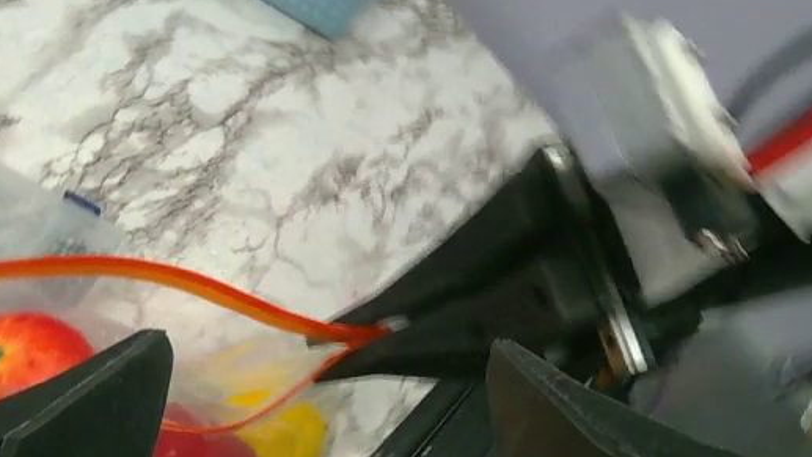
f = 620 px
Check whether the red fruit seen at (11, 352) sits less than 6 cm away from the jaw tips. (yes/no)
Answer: no
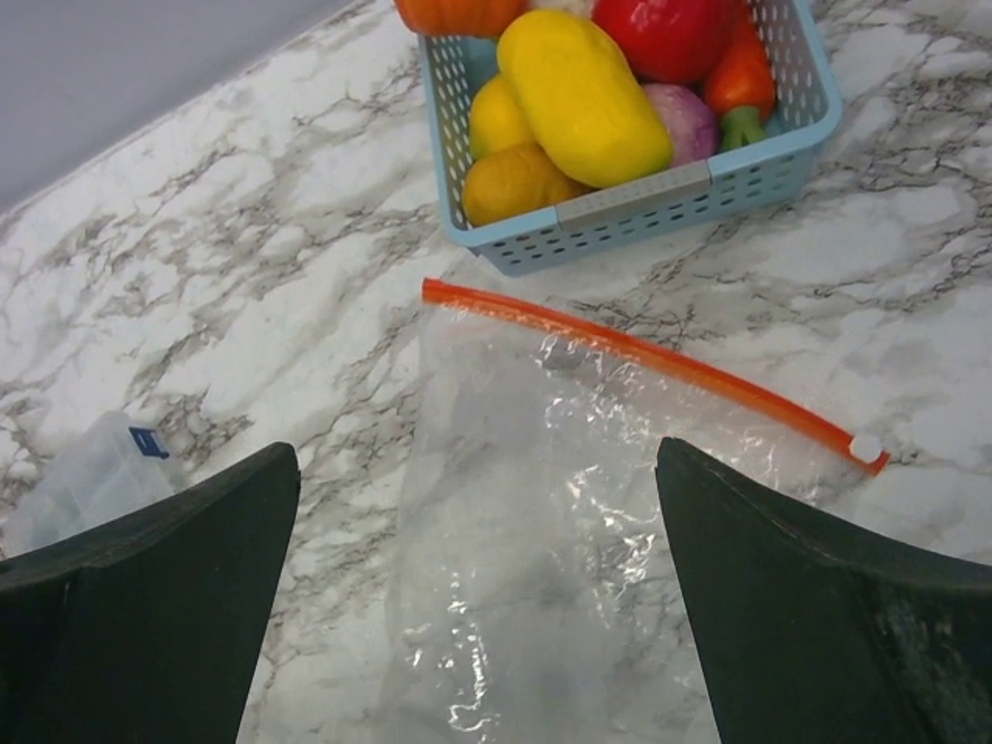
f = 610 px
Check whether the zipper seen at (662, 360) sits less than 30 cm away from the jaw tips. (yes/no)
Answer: yes
